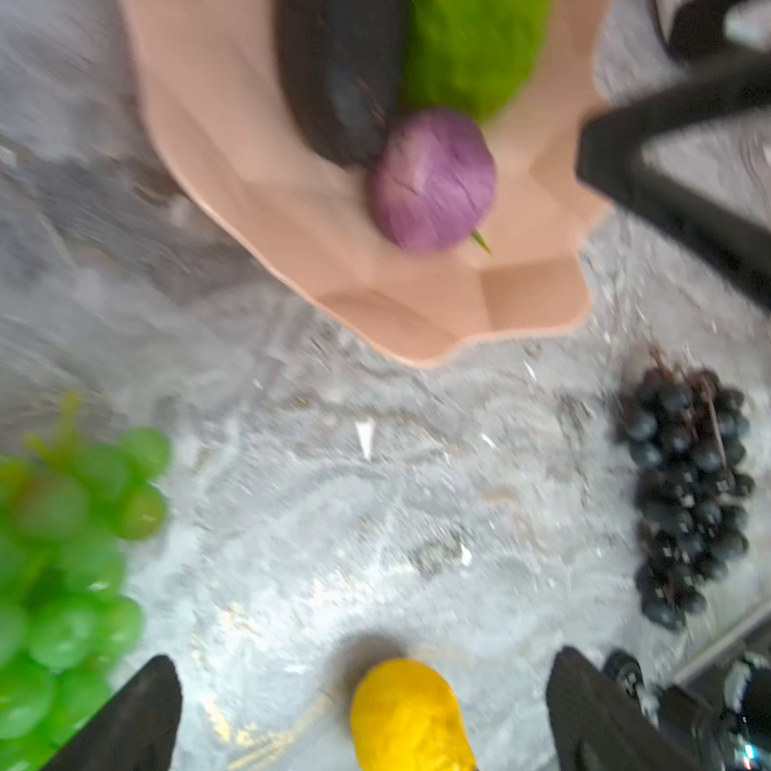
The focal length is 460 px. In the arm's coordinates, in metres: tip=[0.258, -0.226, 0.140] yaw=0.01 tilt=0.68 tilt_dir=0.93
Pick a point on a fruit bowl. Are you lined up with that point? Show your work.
Fruit bowl: at (419, 303)
Spot straight below the gripper: (234, 549)
Offset right in the image ≈ 0.076 m
Offset up in the image ≈ 0.106 m
Image right, in the arm's axes = (cos(yaw), sin(yaw)) = (cos(0.01), sin(0.01)) = (1.000, 0.010)
Image up, in the arm's axes = (-sin(yaw), cos(yaw)) = (-0.010, 1.000)
Move = offset right * image right + offset up * image up = 0.076 * (1.000, 0.010) + 0.106 * (-0.010, 1.000) = (0.075, 0.107) m
New position = tip + move = (0.258, -0.226) + (0.075, 0.107) = (0.333, -0.119) m
Distance to move = sqrt(0.075^2 + 0.107^2) = 0.131 m
Lined up (within 0.02 m)? 0.131 >= 0.02, so no
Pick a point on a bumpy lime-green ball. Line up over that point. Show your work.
Bumpy lime-green ball: at (473, 37)
Spot straight below the gripper: (234, 549)
Offset right in the image ≈ 0.081 m
Offset up in the image ≈ 0.204 m
Image right, in the arm's axes = (cos(yaw), sin(yaw)) = (cos(0.01), sin(0.01)) = (1.000, 0.010)
Image up, in the arm's axes = (-sin(yaw), cos(yaw)) = (-0.010, 1.000)
Move = offset right * image right + offset up * image up = 0.081 * (1.000, 0.010) + 0.204 * (-0.010, 1.000) = (0.079, 0.205) m
New position = tip + move = (0.258, -0.226) + (0.079, 0.205) = (0.337, -0.021) m
Distance to move = sqrt(0.079^2 + 0.205^2) = 0.220 m
Already lined up (within 0.02 m)? 0.220 >= 0.02, so no
